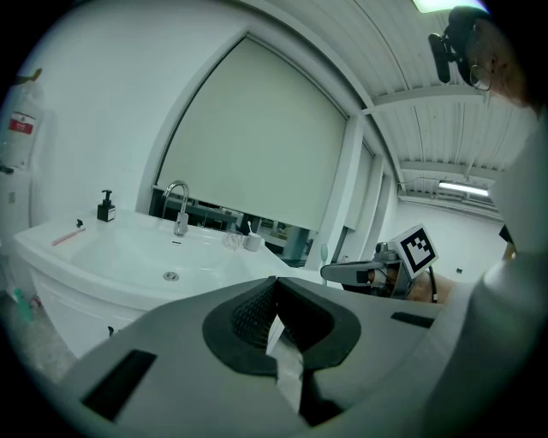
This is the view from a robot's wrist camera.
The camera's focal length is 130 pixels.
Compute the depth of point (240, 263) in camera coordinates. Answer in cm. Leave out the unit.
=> 57
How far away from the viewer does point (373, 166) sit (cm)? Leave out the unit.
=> 201
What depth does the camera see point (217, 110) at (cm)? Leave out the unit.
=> 71
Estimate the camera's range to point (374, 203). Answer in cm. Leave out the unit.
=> 192
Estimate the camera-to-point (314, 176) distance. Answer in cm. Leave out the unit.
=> 129
